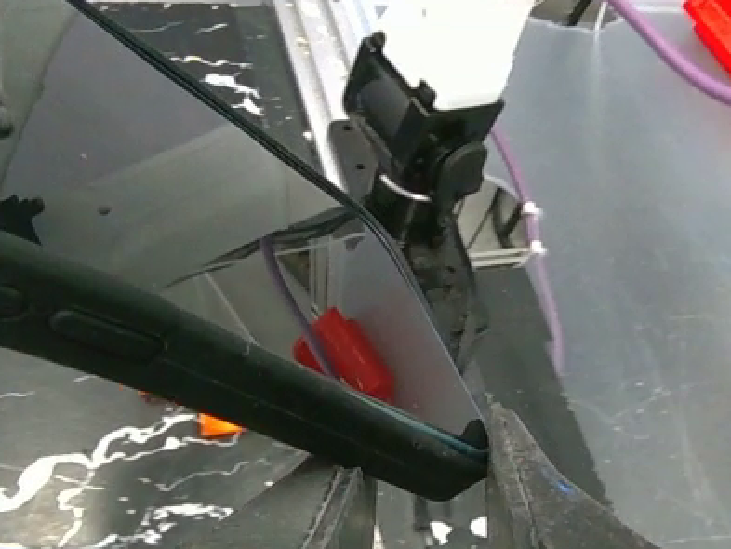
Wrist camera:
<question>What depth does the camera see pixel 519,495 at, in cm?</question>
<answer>9.3 cm.</answer>
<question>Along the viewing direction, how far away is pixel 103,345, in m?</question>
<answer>Estimated at 0.082 m.</answer>
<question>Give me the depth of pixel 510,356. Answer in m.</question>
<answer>It's roughly 0.491 m from the lens.</answer>
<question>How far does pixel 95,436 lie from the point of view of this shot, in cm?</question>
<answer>41.5 cm or so.</answer>
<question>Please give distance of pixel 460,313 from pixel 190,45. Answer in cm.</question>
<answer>31.5 cm or so.</answer>
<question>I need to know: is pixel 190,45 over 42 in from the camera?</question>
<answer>no</answer>
